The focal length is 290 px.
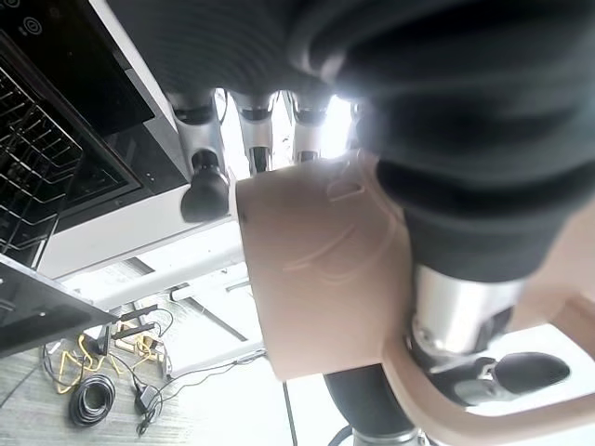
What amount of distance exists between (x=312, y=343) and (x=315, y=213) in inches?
1.74

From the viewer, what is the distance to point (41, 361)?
0.755 m

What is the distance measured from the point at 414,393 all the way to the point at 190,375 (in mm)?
1496

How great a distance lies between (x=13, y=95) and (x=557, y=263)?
527mm

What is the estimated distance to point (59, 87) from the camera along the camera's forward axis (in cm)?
32.9

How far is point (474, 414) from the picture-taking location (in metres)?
0.075

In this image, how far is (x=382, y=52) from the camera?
0.048 metres

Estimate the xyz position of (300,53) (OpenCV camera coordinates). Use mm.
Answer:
(0, -37, 58)

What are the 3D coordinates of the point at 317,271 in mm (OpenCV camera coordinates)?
(5, 10, 94)

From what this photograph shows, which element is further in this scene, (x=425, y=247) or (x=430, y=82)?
(x=425, y=247)

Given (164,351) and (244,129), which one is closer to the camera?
(244,129)

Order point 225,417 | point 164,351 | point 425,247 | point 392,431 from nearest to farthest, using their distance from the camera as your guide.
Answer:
point 425,247 → point 392,431 → point 164,351 → point 225,417

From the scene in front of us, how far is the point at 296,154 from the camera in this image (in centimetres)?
14.4

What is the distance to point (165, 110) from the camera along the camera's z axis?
365 millimetres

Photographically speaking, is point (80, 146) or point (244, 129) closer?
point (244, 129)

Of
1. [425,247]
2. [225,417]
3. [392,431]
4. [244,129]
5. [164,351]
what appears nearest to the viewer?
[425,247]

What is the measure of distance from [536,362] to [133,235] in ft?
1.879

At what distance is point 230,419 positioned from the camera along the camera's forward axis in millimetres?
1580

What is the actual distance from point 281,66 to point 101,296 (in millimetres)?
847

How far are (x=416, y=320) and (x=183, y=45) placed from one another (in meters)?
0.093

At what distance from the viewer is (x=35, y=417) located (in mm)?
698

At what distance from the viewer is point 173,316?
136.3cm

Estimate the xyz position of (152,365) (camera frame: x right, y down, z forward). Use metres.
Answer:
(-0.578, 0.489, 1.143)
